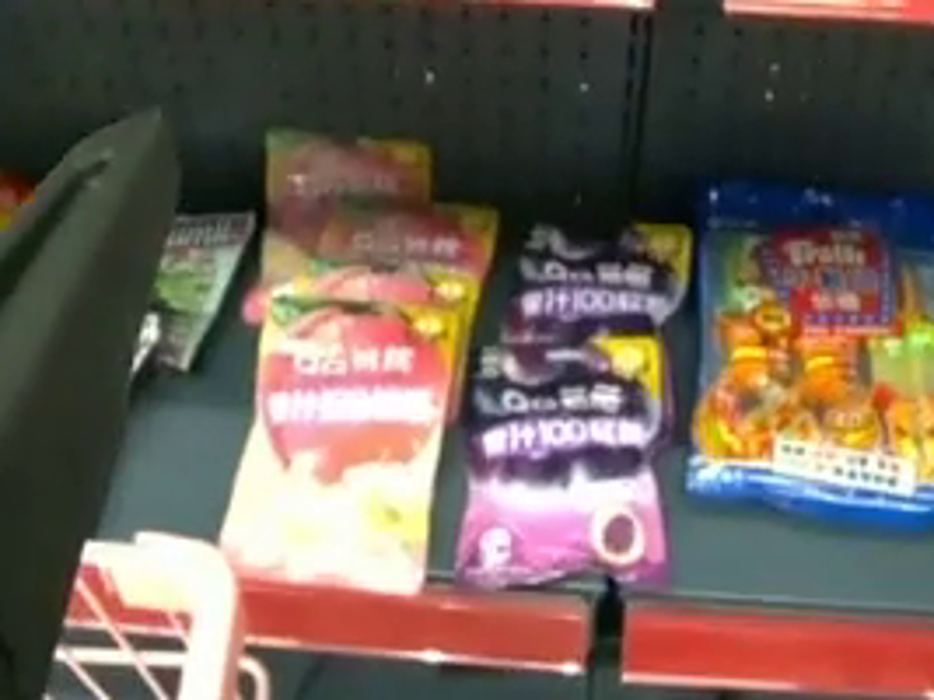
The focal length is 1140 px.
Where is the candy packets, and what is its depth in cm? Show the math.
Position in the image: (575, 400)
Edge pixels: (471, 395), (666, 413)
Apparent size = sqrt((666 - 471)^2 + (413 - 395)^2) = 196 px
Physical size: about 11.3 cm
Depth = focal length * physical size / apparent size = 1140 * 11.3 / 196 = 65.7 cm
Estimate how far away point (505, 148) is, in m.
0.760
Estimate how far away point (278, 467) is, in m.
0.619
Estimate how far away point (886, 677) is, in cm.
59.5
